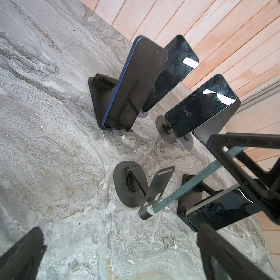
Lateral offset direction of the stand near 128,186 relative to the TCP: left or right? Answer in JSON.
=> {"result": "right"}
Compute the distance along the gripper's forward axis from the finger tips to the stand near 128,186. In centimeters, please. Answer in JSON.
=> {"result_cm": 16.7}
